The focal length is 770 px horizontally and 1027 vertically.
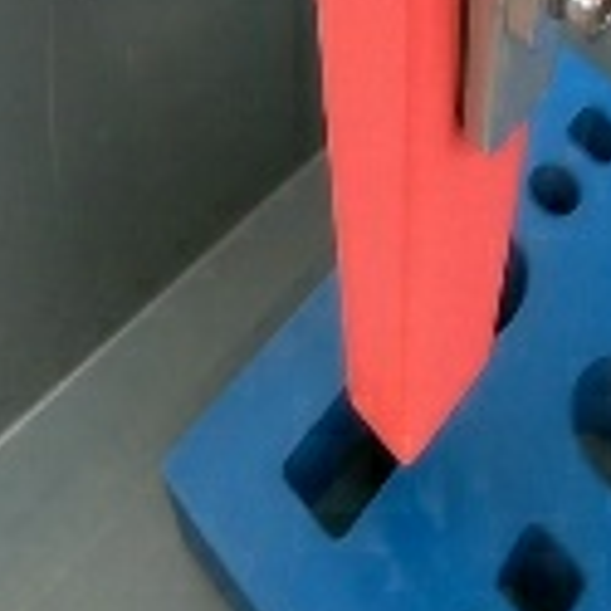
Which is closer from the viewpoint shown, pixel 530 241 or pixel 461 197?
pixel 461 197

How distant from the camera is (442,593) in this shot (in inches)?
9.64

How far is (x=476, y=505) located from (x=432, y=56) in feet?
0.54

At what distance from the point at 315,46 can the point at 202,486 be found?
0.18 meters

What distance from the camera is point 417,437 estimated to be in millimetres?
212

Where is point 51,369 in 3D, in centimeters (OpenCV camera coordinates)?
(-10.4, 1.9, 33.5)

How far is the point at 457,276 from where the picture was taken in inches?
6.71

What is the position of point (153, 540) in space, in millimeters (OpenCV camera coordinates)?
(-57, 67, 309)

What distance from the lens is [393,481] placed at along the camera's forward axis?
0.856 feet

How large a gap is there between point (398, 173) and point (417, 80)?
0.73 inches

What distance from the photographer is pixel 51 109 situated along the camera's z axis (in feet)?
0.97

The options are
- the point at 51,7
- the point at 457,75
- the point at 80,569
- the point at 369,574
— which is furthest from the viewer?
the point at 80,569

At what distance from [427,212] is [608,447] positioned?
0.20 metres

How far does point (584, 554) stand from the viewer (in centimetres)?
24.6

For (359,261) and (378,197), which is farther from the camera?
(359,261)

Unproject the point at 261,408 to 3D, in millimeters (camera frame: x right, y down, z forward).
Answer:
(-14, 26, 275)

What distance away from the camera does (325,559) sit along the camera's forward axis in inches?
9.91

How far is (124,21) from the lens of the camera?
0.30 m

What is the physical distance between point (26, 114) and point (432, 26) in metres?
0.21

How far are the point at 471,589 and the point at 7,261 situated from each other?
0.20 metres

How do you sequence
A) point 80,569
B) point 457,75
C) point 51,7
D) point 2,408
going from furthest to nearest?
point 2,408 > point 80,569 > point 51,7 > point 457,75

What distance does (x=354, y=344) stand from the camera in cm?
19.7

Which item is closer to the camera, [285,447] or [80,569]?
[285,447]
